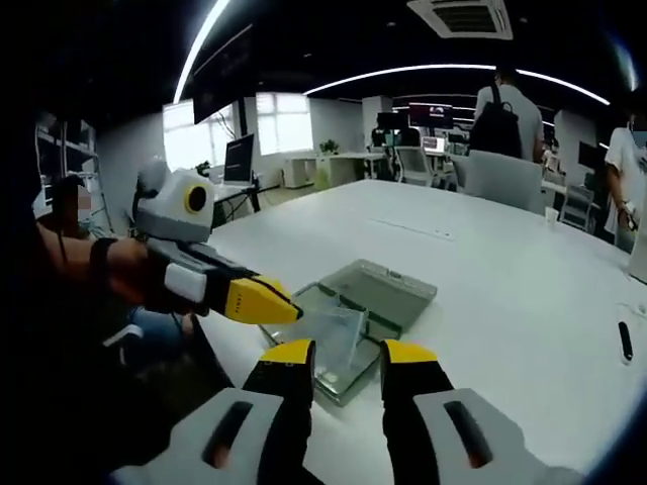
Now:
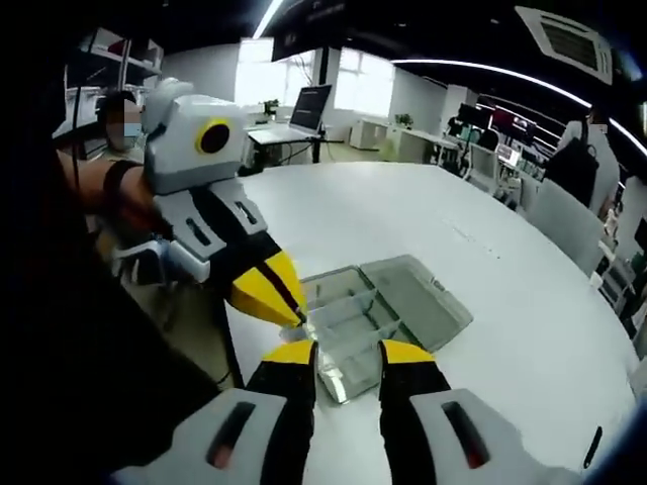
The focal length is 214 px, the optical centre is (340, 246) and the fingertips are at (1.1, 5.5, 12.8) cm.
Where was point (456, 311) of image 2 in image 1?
[418, 289]
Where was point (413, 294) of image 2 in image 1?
[373, 288]
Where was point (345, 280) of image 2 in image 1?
[309, 296]
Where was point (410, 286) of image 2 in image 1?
[369, 283]
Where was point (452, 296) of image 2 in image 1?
[410, 278]
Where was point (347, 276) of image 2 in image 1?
[310, 292]
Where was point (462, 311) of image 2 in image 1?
[424, 287]
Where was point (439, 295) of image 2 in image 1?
[398, 282]
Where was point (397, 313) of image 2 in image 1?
[363, 306]
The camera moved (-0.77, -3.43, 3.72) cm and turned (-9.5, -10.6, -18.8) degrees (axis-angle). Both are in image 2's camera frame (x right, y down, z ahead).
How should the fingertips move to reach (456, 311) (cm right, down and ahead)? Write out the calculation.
Same point in image 1: (418, 289)
Lens distortion: too large to triangulate
Estimated depth ≈ 28.2 cm
Right of the camera ≈ 17.7 cm
Down from the camera ≈ 10.0 cm
Offset = (right, down, depth) - fingertips = (17.7, 10.0, 28.2) - (1.1, 5.5, 12.8) = (16.6, 4.5, 15.4) cm
Is that point where the fingertips would close? no
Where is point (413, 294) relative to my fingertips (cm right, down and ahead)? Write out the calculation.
Same point in image 1: (373, 288)
Lens distortion: too large to triangulate
Estimated depth ≈ 31.3 cm
Right of the camera ≈ 11.4 cm
Down from the camera ≈ 7.5 cm
Offset = (right, down, depth) - fingertips = (11.4, 7.5, 31.3) - (1.1, 5.5, 12.8) = (10.3, 2.0, 18.5) cm
Is that point where the fingertips would close? no
